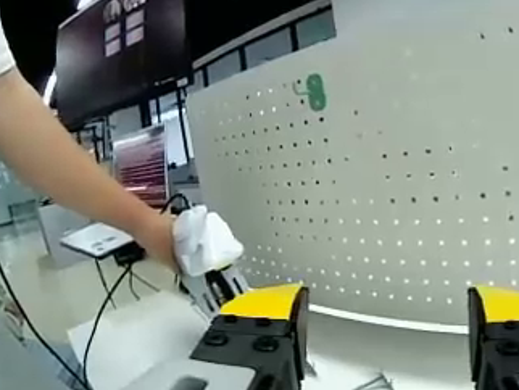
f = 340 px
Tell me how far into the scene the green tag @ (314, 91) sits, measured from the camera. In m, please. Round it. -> Around 0.39 metres.
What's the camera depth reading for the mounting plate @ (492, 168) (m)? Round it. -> Looks like 0.27 metres.
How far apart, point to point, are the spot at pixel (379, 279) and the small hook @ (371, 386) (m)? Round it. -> 0.14 metres or so.
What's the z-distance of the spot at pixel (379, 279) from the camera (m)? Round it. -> About 0.41 metres.
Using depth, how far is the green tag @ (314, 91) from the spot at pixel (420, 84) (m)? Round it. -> Roughly 0.14 metres in a straight line.
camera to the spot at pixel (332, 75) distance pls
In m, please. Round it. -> Its depth is about 0.37 metres.
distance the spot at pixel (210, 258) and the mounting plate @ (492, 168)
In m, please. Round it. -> My estimate is 0.31 metres.
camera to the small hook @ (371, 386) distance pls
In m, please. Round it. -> 0.32 metres, roughly.
